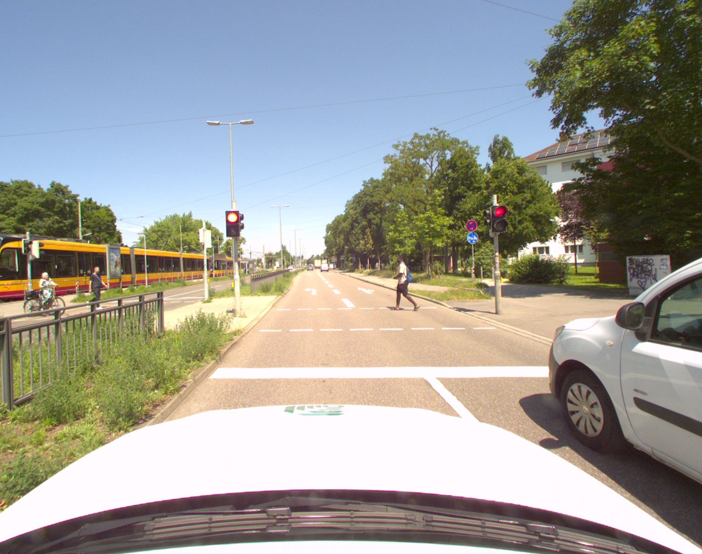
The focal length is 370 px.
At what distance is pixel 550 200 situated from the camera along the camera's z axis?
31579 mm

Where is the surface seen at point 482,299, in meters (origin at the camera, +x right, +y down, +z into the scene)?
(4.69, 0.80, 14.19)

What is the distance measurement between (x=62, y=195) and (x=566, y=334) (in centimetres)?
6827

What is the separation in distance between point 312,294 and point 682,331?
53.8ft

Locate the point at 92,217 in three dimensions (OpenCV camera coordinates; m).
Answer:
(-47.16, -10.65, 61.56)

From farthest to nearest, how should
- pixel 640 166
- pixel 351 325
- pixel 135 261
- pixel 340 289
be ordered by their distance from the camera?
pixel 135 261
pixel 340 289
pixel 640 166
pixel 351 325

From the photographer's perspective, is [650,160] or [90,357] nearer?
[90,357]

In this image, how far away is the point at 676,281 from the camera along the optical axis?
8.86 feet

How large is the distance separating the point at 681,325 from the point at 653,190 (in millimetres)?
14536

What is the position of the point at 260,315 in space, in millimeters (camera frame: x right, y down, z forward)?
(-2782, 1134, 10886)

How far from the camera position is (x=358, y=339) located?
299 inches

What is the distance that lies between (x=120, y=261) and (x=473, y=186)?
3393 centimetres

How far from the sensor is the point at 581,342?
10.9 ft

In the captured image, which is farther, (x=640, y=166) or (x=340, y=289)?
(x=340, y=289)

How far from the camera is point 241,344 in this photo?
6.97 meters

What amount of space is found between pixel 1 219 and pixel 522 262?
65.1m

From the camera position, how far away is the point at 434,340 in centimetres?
752

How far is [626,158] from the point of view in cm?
1493

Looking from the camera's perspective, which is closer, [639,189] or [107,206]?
[639,189]

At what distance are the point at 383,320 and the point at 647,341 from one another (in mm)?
7354

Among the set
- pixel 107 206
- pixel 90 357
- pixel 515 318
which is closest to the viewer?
pixel 90 357

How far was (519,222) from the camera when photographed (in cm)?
3187

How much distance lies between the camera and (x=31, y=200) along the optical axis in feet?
159
